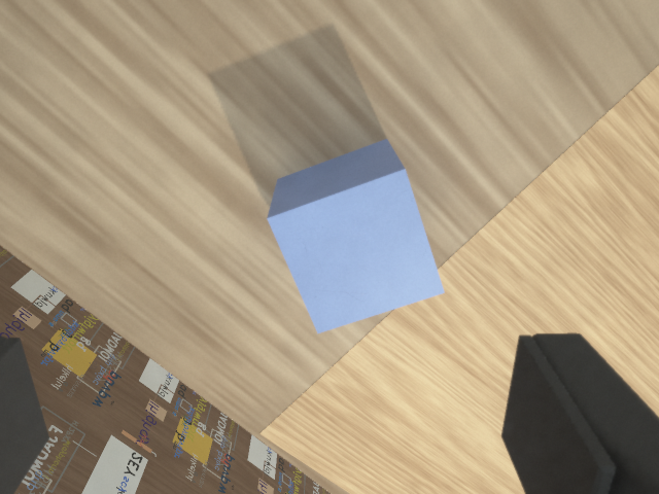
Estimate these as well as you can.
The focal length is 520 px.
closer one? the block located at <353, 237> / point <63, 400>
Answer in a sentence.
It looks like the block located at <353, 237> is nearer.
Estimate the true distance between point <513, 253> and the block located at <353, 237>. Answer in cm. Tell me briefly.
Estimated: 8.0 centimetres.
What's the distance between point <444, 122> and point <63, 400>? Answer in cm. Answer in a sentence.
It's about 42.0 centimetres.
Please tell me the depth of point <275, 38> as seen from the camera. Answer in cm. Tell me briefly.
17.0 centimetres from the camera.
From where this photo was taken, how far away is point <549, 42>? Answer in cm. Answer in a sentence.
It's 17.2 centimetres away.
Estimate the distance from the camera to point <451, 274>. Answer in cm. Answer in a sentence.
The camera is 20.4 centimetres from point <451, 274>.
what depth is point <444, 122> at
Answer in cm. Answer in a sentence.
It's about 18.2 centimetres away.
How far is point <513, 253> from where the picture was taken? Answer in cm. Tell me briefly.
Close to 20.2 centimetres.
